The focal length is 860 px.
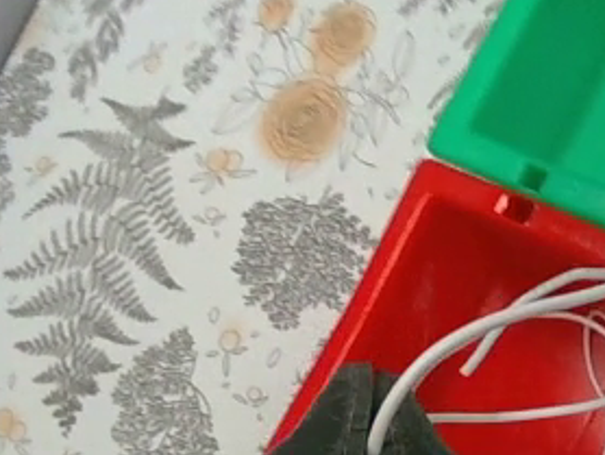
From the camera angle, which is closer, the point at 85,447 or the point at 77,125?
the point at 85,447

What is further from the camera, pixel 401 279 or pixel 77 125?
pixel 77 125

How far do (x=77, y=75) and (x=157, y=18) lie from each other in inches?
1.98

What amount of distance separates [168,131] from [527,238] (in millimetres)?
211

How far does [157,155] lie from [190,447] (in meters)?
0.133

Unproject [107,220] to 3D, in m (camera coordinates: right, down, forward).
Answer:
(-0.088, -0.002, 0.402)

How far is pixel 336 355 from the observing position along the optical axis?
9.65 inches

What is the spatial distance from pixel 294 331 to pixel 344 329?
9.9 centimetres

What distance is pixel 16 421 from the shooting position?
393 mm

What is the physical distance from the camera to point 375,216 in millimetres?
341

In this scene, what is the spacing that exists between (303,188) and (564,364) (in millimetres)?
132

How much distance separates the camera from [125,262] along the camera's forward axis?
391mm

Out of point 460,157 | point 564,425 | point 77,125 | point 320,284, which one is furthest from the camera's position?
point 77,125

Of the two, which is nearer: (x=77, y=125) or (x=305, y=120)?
(x=305, y=120)

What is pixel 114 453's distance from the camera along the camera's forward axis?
365mm

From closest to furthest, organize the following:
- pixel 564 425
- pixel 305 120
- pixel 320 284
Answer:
pixel 564 425 → pixel 320 284 → pixel 305 120

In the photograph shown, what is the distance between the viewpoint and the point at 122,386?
37.3 cm

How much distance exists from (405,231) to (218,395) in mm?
139

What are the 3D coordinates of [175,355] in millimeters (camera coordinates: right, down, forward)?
(-53, 55, 365)

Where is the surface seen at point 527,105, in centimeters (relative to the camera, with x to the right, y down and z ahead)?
(7.2, -3.9, 27.1)

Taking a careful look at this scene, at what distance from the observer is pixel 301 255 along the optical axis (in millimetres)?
351

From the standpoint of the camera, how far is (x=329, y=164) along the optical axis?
0.357 metres

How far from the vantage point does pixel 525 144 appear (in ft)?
0.931
